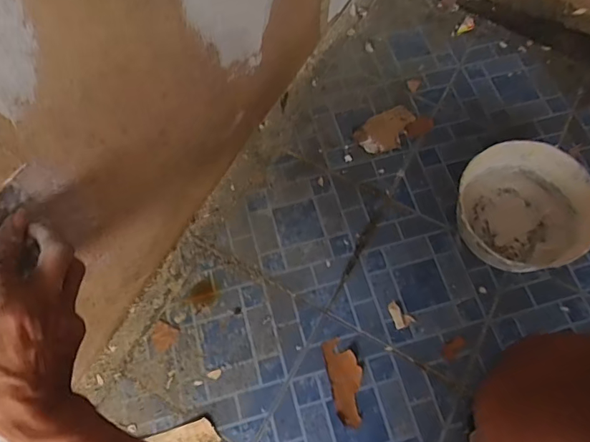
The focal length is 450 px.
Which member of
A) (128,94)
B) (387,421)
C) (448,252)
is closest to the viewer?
(128,94)

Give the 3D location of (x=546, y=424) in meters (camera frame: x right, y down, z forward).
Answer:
(0.113, 0.091, 0.199)

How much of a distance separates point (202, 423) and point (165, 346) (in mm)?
111

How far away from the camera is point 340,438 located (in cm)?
55.6

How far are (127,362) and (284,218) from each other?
0.292 m

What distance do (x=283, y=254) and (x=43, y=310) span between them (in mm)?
365

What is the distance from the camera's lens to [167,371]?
592mm

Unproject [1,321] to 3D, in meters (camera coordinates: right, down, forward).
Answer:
(-0.202, 0.069, 0.312)

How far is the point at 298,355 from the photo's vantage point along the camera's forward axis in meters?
0.597

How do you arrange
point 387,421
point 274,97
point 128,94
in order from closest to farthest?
point 128,94 → point 387,421 → point 274,97

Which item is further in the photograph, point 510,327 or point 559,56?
point 559,56

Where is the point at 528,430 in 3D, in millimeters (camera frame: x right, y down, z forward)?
(106, 95, 201)

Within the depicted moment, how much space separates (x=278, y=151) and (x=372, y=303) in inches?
11.23

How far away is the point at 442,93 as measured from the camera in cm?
76.3

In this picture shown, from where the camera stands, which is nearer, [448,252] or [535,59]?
[448,252]

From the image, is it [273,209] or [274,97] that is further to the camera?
[274,97]

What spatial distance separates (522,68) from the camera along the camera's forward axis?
783 mm

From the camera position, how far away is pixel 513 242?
65.2 cm

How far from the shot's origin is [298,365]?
592mm

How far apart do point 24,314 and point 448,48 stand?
777mm

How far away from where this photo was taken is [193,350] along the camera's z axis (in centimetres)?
60.4

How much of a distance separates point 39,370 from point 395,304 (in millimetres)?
437

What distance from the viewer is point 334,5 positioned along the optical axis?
82.0cm
